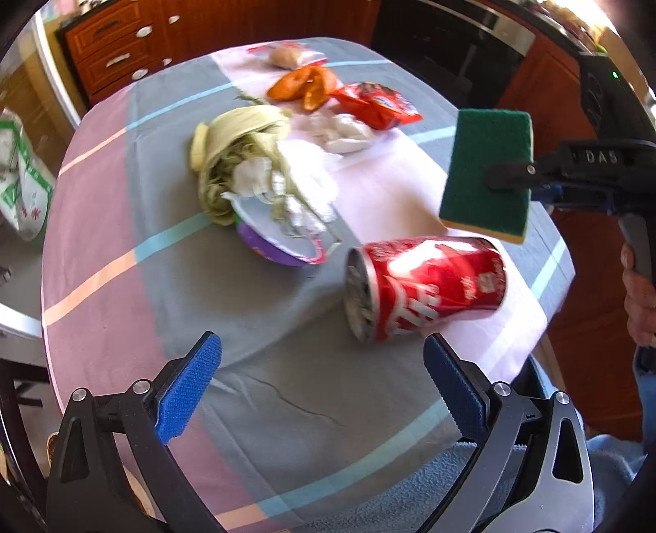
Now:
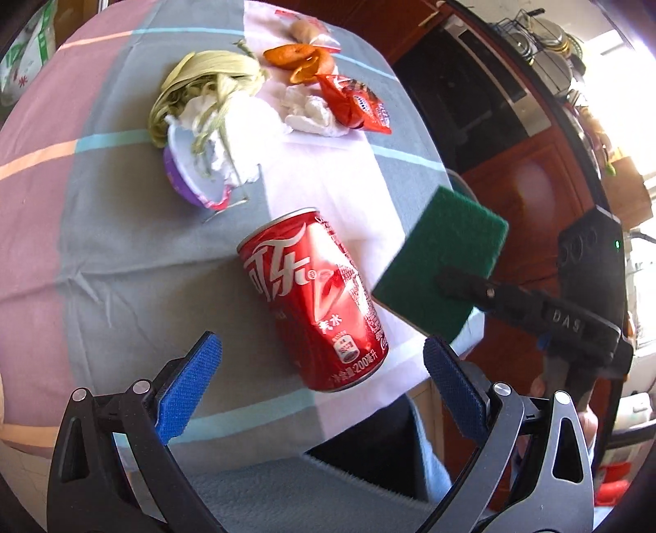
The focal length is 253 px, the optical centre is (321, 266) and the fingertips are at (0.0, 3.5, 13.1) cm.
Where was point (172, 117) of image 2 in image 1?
[229, 193]
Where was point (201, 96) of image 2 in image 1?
[246, 161]
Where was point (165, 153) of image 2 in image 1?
[242, 230]
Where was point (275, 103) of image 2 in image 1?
[309, 137]
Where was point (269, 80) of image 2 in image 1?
[292, 118]
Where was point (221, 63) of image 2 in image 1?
[243, 122]
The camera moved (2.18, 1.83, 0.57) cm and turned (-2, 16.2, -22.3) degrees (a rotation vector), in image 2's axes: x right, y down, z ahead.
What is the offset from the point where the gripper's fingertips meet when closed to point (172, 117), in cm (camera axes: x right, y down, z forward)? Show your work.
Same point in image 1: (229, 193)
Lens distortion: too large to triangulate
Depth by eye ≈ 11.8 cm
Right of the camera ≈ -9.3 cm
Down from the camera ≈ -9.4 cm
From the fingertips = (right, down, depth) - fingertips = (-9.3, -9.4, 11.8) - (0.0, 3.5, 13.1) = (-9.3, -12.9, -1.3) cm
Between the fingers? no
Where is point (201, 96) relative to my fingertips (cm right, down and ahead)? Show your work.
Same point in image 1: (246, 161)
Lens distortion: too large to triangulate
Depth by eye ≈ 12.6 cm
Right of the camera ≈ -7.9 cm
Down from the camera ≈ -11.3 cm
From the fingertips = (right, down, depth) - fingertips = (-7.9, -11.3, 12.6) - (0.0, 3.5, 13.1) = (-7.9, -14.8, -0.5) cm
Between the fingers? no
